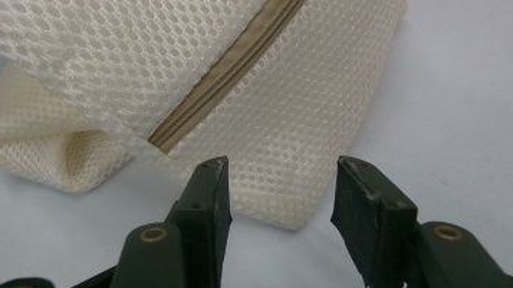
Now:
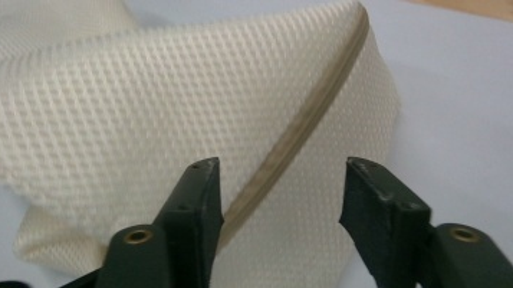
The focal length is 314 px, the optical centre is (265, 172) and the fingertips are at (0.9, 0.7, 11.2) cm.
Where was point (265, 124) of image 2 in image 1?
out of view
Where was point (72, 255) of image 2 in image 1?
[32, 156]
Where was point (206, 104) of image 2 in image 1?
out of view
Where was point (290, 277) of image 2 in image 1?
[277, 169]
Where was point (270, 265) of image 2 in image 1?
[255, 153]
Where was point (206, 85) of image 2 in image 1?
out of view
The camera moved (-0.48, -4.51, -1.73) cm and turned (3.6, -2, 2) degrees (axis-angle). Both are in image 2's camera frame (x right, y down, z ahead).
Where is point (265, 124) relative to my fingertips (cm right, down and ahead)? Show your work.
Match in image 1: out of view, so can't triangulate
Depth ≈ 15.4 cm
Right of the camera = (x - centre x) · depth / focal length = (265 - 265) · 15.4 / 314 = 0.0 cm
Down from the camera = (y - centre y) · depth / focal length = (124 - 172) · 15.4 / 314 = -2.4 cm
Offset = (right, down, depth) - fingertips = (0.0, -2.4, 15.4) - (0.9, 0.7, 11.2) = (-0.9, -3.1, 4.2) cm
Between the fingers? no
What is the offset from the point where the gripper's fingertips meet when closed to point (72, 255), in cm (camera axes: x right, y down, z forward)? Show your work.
Match in image 1: (32, 156)
Lens distortion: small
Corrected for the turn = (32, 156) rotated by (-3.6, 2, -2) degrees = (49, 184)
Disparity in y = 184 - 255 = -71 px
Pixels from centre = 184 - 172 = 12 px
Depth = (focal length · move down - pixels from centre · move ahead) / disparity = (314 · (-4.51) - 12 · (-1.73)) / (-71) = (-1416.14 - (-20.76)) / (-71) = -1395.38 / (-71) = 19.7 cm
Right of the camera = (x - centre x) · depth / focal length = (72 - 265) · 19.7 / 314 = -12.1 cm
Down from the camera = (y - centre y) · depth / focal length = (255 - 172) · 19.7 / 314 = 5.2 cm
Offset = (right, down, depth) - fingertips = (-12.1, 5.2, 19.7) - (0.9, 0.7, 11.2) = (-13.0, 4.5, 8.5) cm
Between the fingers? no
